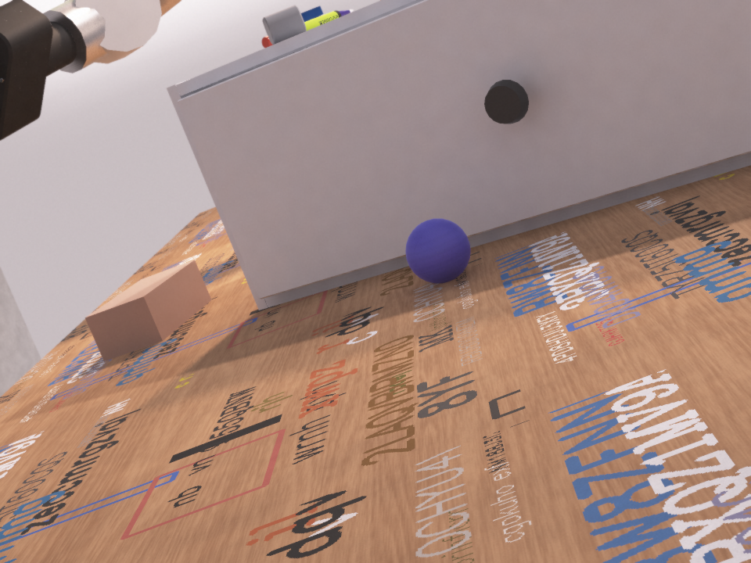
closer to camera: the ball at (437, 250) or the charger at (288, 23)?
The ball.
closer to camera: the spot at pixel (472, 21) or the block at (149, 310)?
The spot at pixel (472, 21).
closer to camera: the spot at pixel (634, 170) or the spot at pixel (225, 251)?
The spot at pixel (634, 170).
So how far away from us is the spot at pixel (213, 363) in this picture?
919mm.
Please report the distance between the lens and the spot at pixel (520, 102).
875mm.
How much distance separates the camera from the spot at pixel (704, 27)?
840mm.
